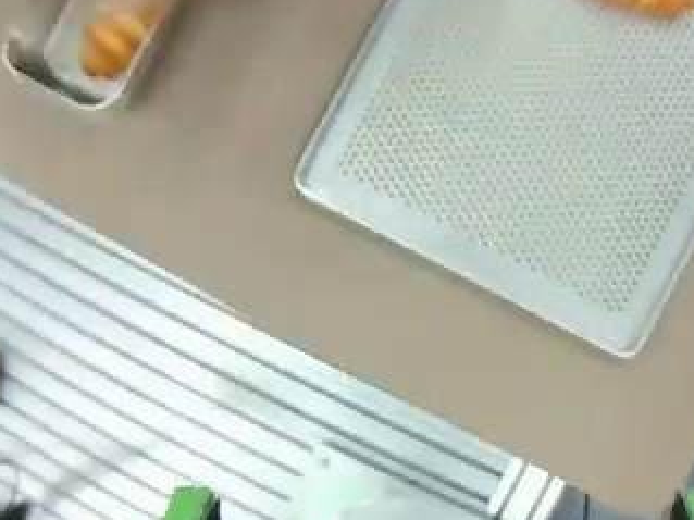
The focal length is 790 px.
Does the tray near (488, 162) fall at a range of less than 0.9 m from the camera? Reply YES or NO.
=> YES
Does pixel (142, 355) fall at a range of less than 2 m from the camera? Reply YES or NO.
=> YES
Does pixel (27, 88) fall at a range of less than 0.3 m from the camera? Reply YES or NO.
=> NO
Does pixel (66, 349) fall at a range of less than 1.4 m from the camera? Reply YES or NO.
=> YES
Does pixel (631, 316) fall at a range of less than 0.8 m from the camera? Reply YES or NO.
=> YES
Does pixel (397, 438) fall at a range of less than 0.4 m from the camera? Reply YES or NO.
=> NO
